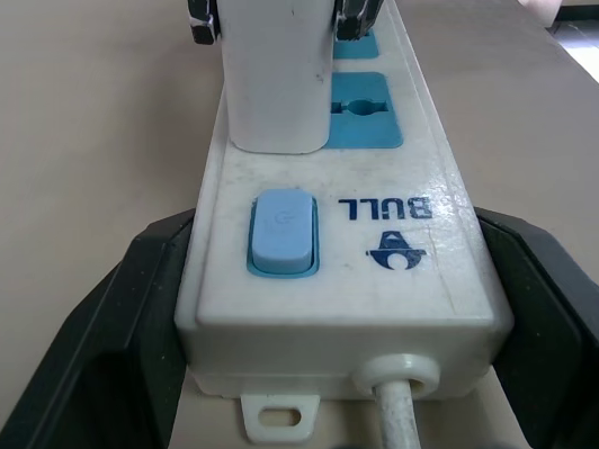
[request] How wide is the blue switch located at x=283, y=248, so I know how far to open the claw? I need it in millimetres.
[reply] 12mm
